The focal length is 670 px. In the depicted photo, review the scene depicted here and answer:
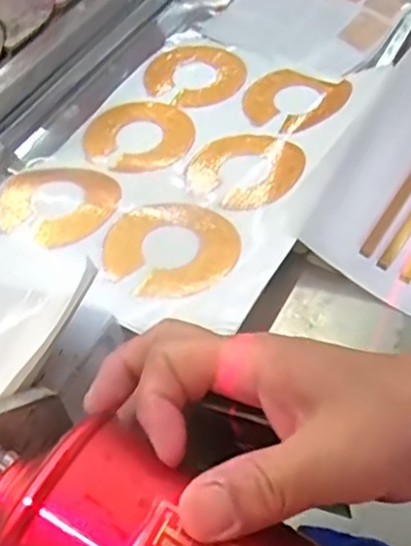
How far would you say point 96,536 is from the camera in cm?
21.4

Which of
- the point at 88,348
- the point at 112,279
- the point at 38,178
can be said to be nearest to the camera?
the point at 88,348

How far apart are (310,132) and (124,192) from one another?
0.502 feet

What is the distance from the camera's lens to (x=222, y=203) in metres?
0.472

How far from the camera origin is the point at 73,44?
1.913 ft

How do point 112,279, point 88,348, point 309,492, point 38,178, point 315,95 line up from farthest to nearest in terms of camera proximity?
point 315,95 → point 38,178 → point 112,279 → point 88,348 → point 309,492

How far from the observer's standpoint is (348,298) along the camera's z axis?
17.13 inches

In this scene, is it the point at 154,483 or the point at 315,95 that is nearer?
the point at 154,483

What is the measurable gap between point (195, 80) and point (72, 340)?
11.71 inches

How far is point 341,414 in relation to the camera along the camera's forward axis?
0.741ft

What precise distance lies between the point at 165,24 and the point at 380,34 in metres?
0.225

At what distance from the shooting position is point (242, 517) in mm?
219

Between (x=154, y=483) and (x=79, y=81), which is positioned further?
(x=79, y=81)

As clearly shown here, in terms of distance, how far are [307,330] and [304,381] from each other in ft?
0.601

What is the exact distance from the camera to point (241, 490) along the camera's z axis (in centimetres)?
22.1

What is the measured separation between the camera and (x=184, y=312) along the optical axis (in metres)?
0.402

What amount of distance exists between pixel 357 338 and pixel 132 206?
0.176 meters

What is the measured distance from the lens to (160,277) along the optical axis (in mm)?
421

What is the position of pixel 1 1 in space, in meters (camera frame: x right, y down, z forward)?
(-0.204, -0.271, 0.642)

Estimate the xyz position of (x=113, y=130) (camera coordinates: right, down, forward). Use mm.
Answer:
(-76, -117, 538)

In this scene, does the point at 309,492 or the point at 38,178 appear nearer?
the point at 309,492

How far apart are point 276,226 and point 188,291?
7.8cm

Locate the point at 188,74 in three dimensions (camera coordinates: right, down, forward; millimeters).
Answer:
(-16, -178, 583)
